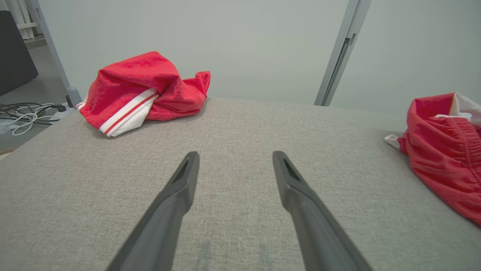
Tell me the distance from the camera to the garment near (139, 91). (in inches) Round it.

10 inches

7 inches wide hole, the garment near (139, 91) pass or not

Yep

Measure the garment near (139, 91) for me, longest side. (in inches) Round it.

9 inches

